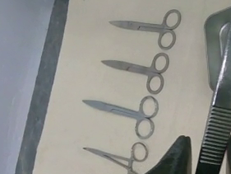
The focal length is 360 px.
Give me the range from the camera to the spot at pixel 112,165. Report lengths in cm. 48.9 cm
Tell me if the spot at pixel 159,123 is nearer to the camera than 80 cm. yes
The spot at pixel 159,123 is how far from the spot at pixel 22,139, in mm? 341 mm
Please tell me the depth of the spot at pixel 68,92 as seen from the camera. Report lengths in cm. 60.5 cm
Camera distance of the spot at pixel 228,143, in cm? 12.2 cm
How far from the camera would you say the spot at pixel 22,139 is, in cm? 69.8 cm
